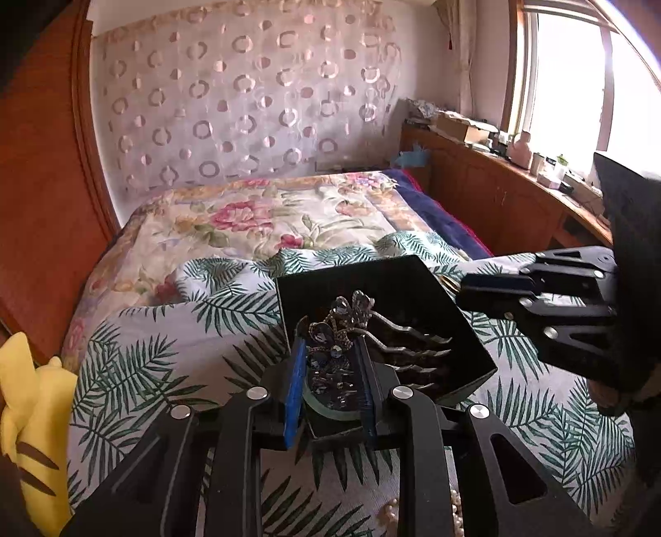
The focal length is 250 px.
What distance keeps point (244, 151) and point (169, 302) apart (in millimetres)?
1496

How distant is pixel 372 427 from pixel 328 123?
2007 millimetres

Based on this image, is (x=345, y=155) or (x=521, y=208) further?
(x=345, y=155)

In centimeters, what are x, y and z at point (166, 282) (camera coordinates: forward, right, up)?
(60.2, -45.6, -0.5)

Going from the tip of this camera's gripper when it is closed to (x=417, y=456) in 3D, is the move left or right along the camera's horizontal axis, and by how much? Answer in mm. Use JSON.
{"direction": "right", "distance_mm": 22}

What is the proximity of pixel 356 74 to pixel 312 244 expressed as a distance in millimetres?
1555

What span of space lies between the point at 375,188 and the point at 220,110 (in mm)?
1243

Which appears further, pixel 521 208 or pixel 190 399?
pixel 521 208

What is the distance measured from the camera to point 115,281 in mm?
560

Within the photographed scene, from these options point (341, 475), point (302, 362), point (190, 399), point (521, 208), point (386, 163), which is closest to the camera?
point (302, 362)

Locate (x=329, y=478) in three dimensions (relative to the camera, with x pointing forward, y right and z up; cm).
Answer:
(13.4, -0.1, -13.3)

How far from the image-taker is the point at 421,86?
156.4cm

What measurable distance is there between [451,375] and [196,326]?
23.2 cm

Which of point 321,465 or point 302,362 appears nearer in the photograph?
point 302,362

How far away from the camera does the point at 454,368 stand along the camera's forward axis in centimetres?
17.3

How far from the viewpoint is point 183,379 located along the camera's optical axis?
0.593 feet

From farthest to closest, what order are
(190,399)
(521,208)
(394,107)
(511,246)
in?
(394,107)
(511,246)
(521,208)
(190,399)

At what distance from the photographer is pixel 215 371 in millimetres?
190

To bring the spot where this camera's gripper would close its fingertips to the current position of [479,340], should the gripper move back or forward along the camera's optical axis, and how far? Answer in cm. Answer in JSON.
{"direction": "forward", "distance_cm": 2.1}

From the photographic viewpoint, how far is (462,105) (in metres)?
1.401

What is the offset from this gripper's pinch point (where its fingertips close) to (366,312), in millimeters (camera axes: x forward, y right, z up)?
(9, 20, 18)

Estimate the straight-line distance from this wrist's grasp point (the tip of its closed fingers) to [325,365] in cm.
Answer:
1.1

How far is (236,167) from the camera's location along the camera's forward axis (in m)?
1.685

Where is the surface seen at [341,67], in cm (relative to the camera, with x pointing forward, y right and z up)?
(135.3, 8.1, 154.4)

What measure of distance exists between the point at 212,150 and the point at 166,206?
0.847 metres

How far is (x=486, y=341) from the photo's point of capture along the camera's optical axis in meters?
0.216

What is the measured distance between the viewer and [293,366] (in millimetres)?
96
